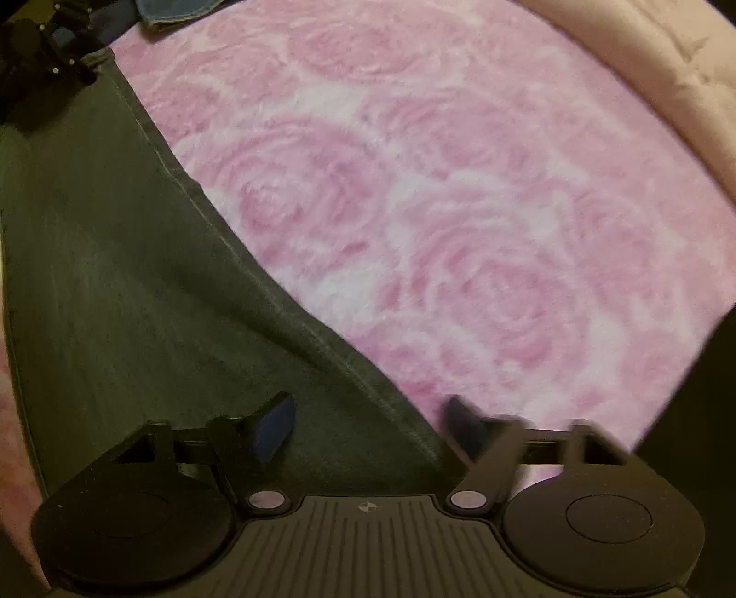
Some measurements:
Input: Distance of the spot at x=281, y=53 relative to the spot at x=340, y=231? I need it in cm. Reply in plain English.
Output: It's about 16.5 cm.
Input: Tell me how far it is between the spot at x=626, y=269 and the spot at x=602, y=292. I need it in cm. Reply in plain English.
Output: Roughly 3.6 cm in a straight line.
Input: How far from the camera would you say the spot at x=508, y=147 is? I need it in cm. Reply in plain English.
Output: I'd estimate 19.1 cm.
